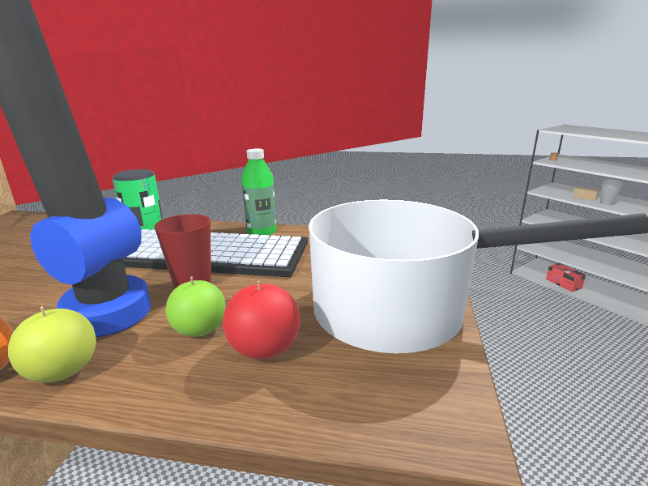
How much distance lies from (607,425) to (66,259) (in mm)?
1446

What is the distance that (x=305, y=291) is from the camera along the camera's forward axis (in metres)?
0.583

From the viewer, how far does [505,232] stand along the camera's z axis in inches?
18.32

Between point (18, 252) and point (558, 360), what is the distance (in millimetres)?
1619

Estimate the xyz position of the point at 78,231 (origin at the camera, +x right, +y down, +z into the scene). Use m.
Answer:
(-0.264, -0.013, 0.443)

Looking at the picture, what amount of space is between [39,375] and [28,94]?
0.904 ft

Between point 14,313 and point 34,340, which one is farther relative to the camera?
point 14,313

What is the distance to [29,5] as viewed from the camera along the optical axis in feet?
1.346

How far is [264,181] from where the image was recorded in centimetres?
73.5

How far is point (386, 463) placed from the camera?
1.083 feet

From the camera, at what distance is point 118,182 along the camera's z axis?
2.457ft

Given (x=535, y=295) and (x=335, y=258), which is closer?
(x=335, y=258)

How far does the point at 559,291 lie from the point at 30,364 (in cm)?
205.3

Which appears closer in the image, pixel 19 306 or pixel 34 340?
pixel 34 340

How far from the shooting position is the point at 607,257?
190.3 centimetres

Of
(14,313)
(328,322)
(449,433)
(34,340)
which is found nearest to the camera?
(449,433)

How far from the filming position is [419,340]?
0.451 m

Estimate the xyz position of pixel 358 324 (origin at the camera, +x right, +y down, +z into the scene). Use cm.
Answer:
(3.8, 8.9, 45.2)

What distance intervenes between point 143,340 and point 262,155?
0.383 meters

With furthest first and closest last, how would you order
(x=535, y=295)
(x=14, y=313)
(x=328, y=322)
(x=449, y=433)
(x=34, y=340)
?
(x=535, y=295) → (x=14, y=313) → (x=328, y=322) → (x=34, y=340) → (x=449, y=433)

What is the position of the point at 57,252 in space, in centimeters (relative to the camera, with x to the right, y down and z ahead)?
(-29.4, 1.0, 45.3)

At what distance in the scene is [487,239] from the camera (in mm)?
470

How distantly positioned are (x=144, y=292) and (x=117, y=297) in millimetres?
31
